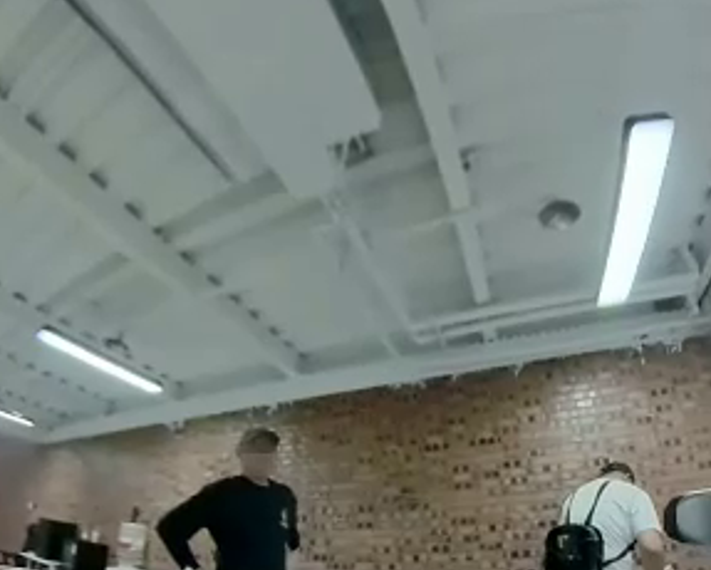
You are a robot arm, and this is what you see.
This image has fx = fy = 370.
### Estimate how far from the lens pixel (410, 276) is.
~264 cm.

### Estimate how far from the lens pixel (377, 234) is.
~213 cm.

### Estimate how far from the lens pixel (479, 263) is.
~231 cm.

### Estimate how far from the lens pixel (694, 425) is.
~186 cm.

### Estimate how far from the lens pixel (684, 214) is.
~198 cm.

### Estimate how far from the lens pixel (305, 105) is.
~143 cm.

